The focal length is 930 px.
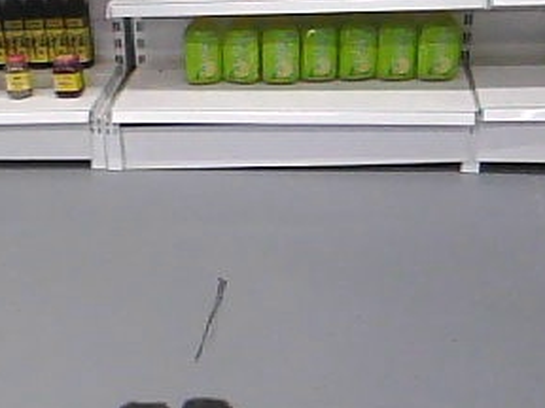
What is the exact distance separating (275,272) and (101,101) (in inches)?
30.63

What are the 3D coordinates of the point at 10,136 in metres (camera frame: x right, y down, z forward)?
(-0.681, -0.176, 2.389)

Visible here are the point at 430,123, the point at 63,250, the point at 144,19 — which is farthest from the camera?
the point at 144,19

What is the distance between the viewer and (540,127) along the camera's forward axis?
229.0 cm

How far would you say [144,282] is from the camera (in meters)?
1.914

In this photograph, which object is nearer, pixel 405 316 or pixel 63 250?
pixel 405 316

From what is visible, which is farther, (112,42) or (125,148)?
(112,42)

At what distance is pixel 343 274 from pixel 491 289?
0.933ft

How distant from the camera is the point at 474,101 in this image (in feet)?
7.678

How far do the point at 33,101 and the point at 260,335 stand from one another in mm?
1058

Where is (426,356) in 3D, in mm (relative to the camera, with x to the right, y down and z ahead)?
(269, 270, 1686)

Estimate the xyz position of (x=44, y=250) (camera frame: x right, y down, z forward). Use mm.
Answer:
(-506, 103, 2039)

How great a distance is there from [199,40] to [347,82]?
1.306ft

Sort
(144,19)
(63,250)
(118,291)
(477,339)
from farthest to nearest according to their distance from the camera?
(144,19) → (63,250) → (118,291) → (477,339)

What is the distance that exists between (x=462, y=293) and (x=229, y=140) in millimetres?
759

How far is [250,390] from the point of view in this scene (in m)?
1.599

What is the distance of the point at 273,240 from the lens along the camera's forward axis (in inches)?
81.45

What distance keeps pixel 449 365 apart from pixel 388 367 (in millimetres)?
103

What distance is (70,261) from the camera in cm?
199.6

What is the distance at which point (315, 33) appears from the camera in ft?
7.914

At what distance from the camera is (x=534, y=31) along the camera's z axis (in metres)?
2.573

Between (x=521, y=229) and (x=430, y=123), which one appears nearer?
(x=521, y=229)

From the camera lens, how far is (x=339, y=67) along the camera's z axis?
2464mm
